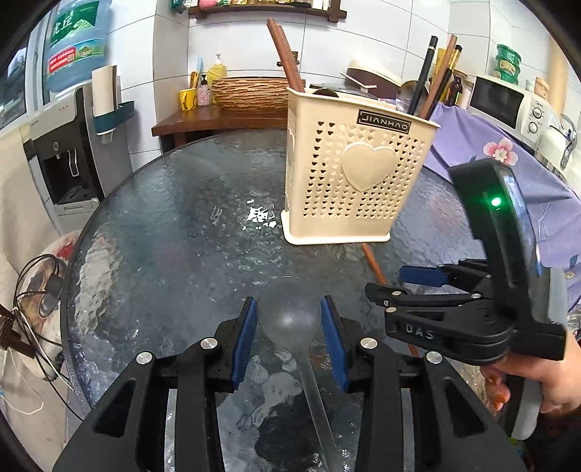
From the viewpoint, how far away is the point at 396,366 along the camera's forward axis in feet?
0.204

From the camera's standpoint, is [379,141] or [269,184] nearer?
[379,141]

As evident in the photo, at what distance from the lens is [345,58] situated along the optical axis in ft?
2.778

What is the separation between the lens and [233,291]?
7.72 inches

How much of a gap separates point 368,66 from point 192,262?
1.075m

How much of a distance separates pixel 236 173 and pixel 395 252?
0.278 meters

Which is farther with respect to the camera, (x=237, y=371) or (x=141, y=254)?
(x=141, y=254)

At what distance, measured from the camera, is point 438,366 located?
0.058m

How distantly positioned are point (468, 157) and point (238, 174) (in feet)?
2.859

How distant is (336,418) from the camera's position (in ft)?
0.400

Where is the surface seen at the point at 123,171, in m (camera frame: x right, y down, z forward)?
(-0.698, -0.303, 0.707)

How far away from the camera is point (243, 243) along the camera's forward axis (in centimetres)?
24.2

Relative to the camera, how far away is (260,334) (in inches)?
6.65

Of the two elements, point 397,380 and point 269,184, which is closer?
point 397,380

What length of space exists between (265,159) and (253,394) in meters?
0.391

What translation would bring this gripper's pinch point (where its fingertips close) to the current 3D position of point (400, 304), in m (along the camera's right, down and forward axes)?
(0.078, 0.007, 0.008)

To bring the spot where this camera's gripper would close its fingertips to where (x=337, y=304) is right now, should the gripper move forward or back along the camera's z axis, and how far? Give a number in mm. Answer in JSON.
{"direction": "forward", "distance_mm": 65}

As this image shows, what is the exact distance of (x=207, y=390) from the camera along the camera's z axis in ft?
0.184

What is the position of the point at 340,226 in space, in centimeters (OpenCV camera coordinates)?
(5.5, -1.9, 23.7)

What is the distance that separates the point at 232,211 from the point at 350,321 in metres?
0.227

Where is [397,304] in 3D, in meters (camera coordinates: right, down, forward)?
(0.075, 0.043, 0.141)

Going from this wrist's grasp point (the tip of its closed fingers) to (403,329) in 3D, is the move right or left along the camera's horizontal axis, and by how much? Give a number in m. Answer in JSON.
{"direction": "right", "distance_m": 0.069}

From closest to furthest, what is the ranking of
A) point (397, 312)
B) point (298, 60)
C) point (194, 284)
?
point (397, 312) → point (194, 284) → point (298, 60)

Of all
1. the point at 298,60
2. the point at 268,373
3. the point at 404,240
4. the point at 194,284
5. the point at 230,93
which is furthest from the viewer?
the point at 298,60

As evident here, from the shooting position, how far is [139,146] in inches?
28.11

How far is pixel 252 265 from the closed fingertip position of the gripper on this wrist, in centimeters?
9.7

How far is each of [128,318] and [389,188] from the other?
11.26 inches
